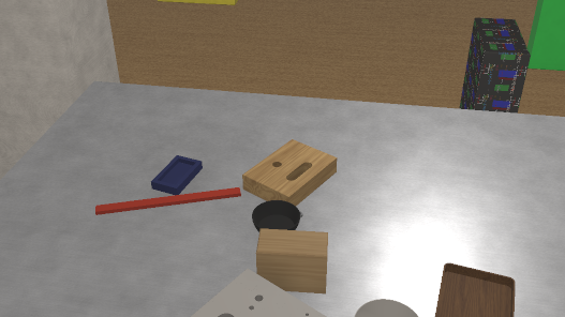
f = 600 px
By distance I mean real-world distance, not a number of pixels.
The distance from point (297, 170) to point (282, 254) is 246mm.
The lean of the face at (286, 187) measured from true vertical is 89 degrees.
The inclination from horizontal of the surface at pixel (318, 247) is 0 degrees.
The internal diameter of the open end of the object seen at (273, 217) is 70mm.
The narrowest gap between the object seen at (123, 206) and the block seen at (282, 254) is 159mm.
